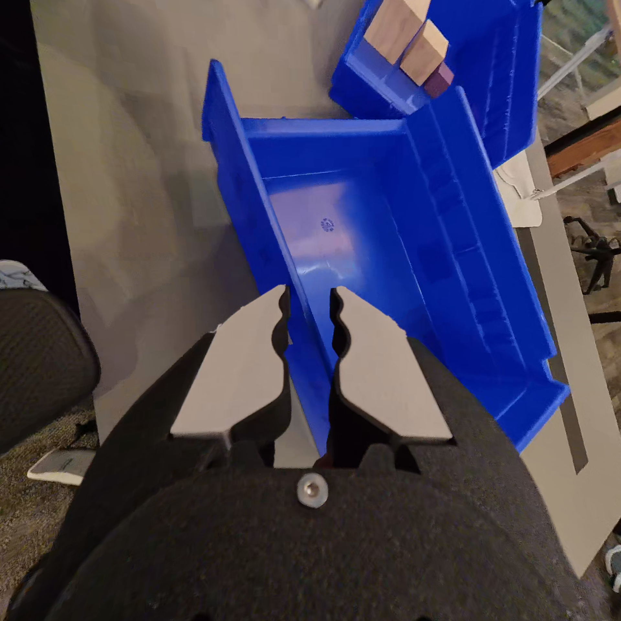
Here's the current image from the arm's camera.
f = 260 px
Prompt: Along the viewing direction, how far away is pixel (x=6, y=184) in centimetres? A rough figure will do.
Response: 19 cm

Prompt: What's the range from the camera to pixel (x=499, y=253) in centimetres? A rough figure will do.
Response: 23 cm

Prompt: Is the distance from the camera to pixel (x=484, y=344) greater than the distance to the table at (x=134, y=134)? Answer yes or no.
Response: Yes

